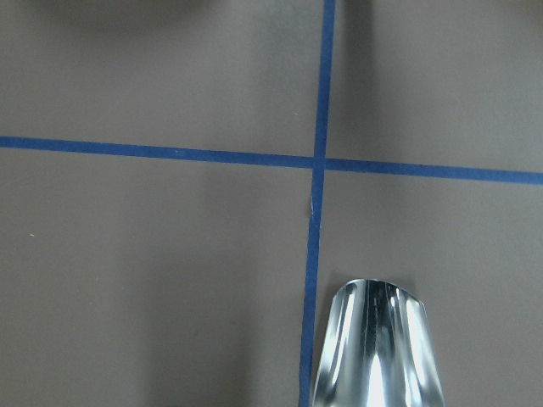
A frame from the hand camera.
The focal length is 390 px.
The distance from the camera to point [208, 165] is three hundred forty millimetres.
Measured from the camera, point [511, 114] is three hundred thirty-seven millimetres away.
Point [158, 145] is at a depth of three hundred forty-two millimetres.
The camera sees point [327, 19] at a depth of three hundred forty-seven millimetres.
